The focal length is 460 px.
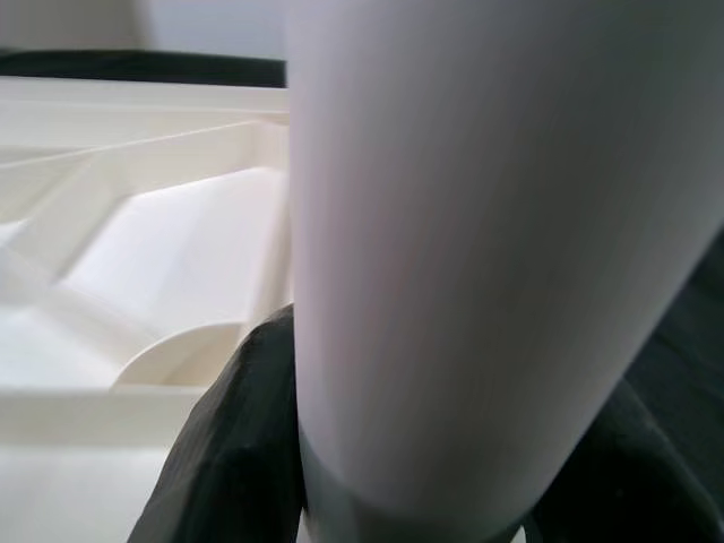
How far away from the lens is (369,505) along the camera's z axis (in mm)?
58

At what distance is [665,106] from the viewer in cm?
4.0

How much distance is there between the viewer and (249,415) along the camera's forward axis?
0.189 feet

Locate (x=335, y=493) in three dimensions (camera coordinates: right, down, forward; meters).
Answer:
(-0.003, 0.030, 0.060)

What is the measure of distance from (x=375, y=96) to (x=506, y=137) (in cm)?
1.3

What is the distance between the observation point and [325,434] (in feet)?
0.188

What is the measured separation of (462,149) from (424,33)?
0.035 ft

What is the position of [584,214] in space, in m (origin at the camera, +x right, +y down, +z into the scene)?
(0.022, -0.005, 0.044)

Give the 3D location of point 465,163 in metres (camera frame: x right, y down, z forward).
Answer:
(0.010, -0.010, 0.044)

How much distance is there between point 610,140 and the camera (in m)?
0.041

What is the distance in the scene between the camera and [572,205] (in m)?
0.044

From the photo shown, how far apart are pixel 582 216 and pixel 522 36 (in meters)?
0.018

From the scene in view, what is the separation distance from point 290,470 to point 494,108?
49 mm

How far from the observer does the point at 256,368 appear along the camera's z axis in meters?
0.064

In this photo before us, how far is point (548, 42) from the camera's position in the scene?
0.038m

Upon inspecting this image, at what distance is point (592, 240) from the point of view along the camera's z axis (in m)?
0.046
